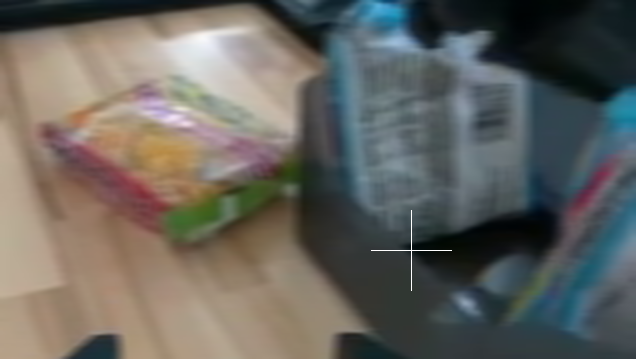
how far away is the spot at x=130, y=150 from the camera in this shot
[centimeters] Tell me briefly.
Somewhere near 37.4 cm.
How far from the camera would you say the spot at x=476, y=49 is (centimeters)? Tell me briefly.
Close to 37.2 cm.
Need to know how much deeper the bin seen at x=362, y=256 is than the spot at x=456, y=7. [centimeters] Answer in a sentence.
The bin seen at x=362, y=256 is farther by 9.5 cm.
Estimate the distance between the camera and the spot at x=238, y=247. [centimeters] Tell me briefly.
Close to 37.5 cm.
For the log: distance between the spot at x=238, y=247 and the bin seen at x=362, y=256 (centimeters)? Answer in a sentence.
The distance is about 7.4 cm.
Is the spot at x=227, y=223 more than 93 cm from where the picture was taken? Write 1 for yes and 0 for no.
0
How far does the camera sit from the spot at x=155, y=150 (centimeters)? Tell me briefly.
Approximately 37.4 cm.
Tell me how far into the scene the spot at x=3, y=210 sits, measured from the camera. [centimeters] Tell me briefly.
Depth: 36.9 cm.
